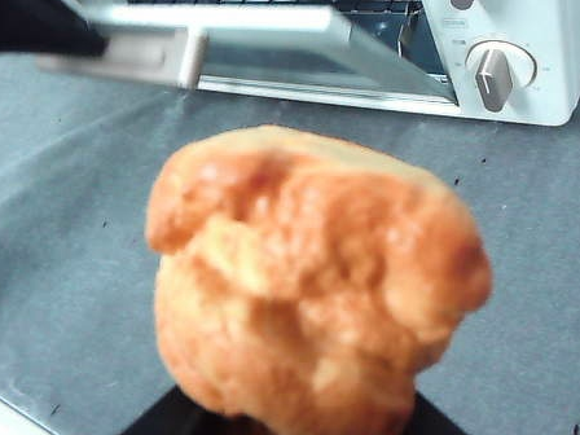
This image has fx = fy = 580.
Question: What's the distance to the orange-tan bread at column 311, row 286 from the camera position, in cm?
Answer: 7.7

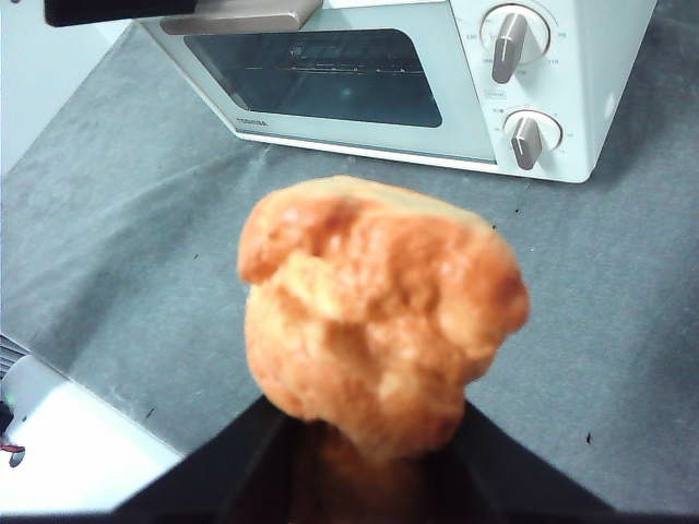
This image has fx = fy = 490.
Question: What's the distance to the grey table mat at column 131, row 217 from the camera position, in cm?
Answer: 59.3

